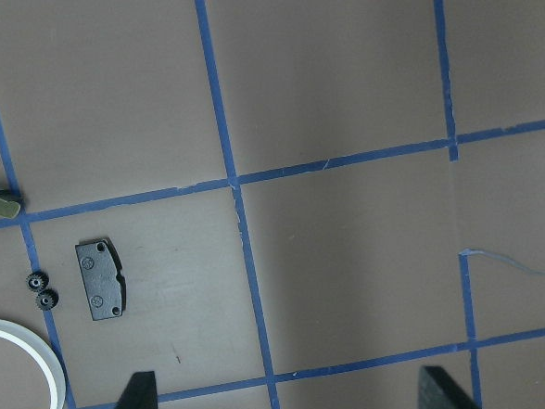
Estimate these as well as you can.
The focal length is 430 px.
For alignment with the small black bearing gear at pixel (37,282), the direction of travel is left.
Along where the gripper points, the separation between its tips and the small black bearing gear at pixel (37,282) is 0.325 metres.
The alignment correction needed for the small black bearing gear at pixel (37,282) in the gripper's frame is 0.258 metres left and 0.046 metres down.
